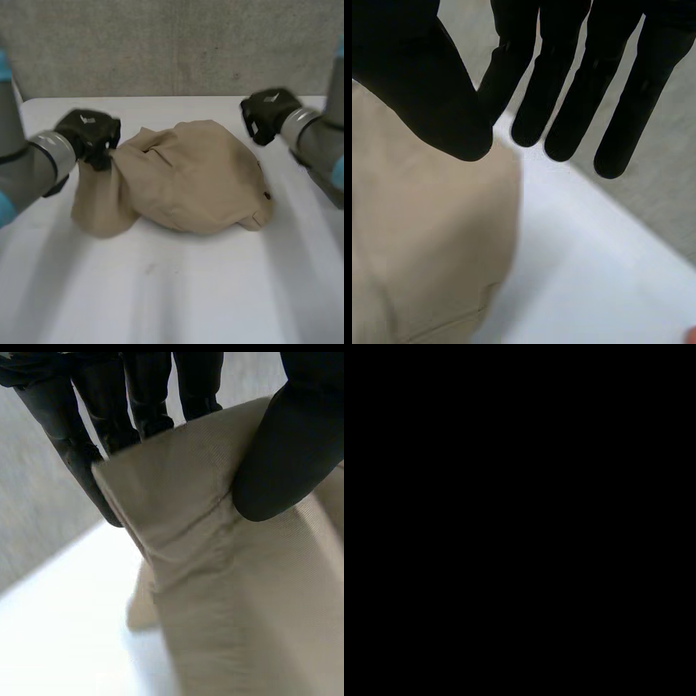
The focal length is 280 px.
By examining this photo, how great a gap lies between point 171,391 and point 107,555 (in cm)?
41.4

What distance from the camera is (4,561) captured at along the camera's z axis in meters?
0.586

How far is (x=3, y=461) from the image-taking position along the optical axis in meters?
0.542

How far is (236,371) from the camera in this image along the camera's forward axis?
2.422 ft

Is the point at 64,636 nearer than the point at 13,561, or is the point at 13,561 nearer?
the point at 64,636

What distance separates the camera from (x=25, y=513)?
582 mm

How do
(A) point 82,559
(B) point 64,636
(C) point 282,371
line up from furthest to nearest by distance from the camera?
(C) point 282,371 > (A) point 82,559 > (B) point 64,636

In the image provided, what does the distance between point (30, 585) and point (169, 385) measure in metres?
0.530

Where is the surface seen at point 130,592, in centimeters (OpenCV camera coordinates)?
(-6.2, 10.3, 42.6)

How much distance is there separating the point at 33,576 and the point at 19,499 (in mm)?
158

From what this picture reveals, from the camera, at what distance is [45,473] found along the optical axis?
1.909ft

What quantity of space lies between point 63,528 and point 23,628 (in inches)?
9.02

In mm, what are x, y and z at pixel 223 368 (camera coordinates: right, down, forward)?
(135, -403, 719)

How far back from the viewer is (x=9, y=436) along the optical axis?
537mm

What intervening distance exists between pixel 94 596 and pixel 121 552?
9.7cm

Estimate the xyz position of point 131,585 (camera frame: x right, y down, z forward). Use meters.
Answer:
(-0.062, 0.095, 0.436)

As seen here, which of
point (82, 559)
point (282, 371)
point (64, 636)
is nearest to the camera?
point (64, 636)

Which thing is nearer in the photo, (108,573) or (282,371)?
(108,573)

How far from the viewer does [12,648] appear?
427 millimetres

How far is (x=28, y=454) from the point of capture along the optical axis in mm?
559

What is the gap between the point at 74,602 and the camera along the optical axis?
458 mm

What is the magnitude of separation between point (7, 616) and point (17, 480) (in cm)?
25.4
